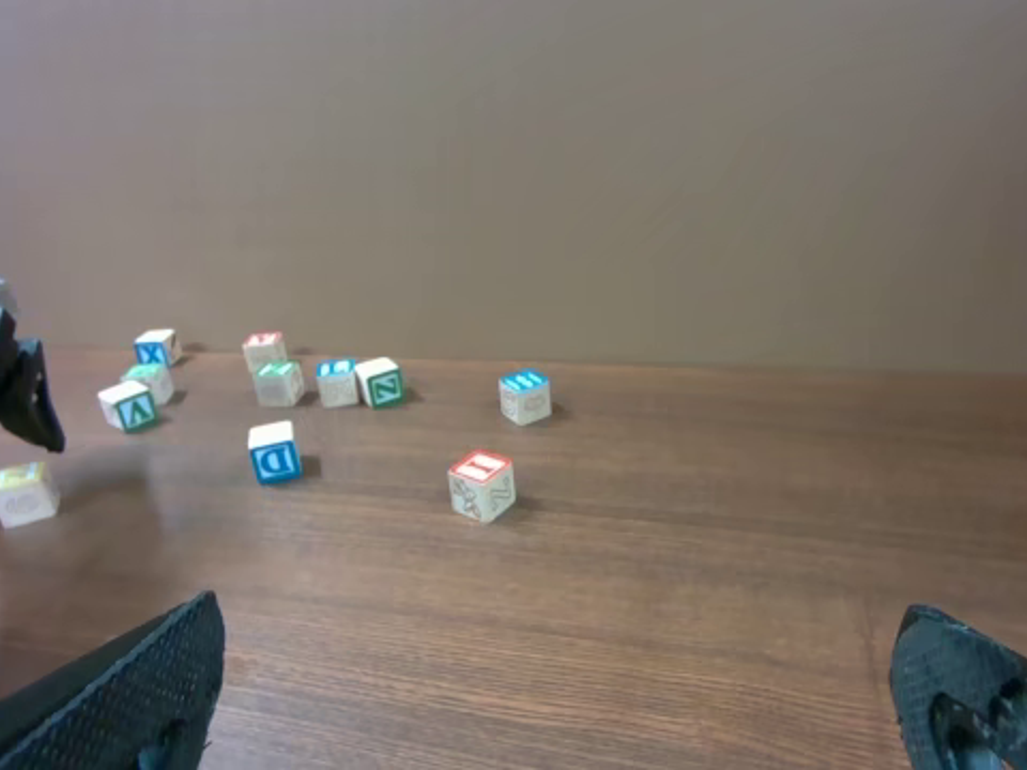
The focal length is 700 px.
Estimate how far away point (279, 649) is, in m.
0.35
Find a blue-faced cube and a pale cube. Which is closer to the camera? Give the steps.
Blue-faced cube: at (272, 445), depth ≈ 47.9 cm
Pale cube: at (482, 473), depth ≈ 42.7 cm
Depths: 42.7 < 47.9
Closer to the camera: pale cube
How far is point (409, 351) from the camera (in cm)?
68.7
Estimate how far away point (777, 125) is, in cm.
53.2
